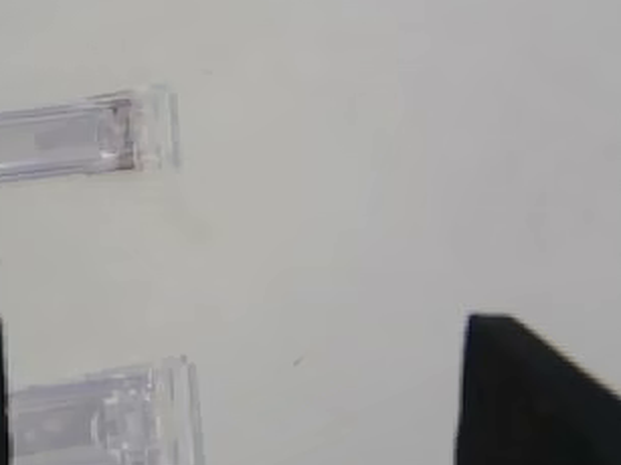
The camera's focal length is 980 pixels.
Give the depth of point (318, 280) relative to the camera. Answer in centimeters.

Close to 36.3 centimeters.

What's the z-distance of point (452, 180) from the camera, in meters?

It's 0.389 meters away.

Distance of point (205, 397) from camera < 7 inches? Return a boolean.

False

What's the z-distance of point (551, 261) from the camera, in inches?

14.6 inches.

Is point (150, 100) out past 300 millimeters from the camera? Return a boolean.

True

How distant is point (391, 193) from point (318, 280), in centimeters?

My estimate is 4.9 centimeters.

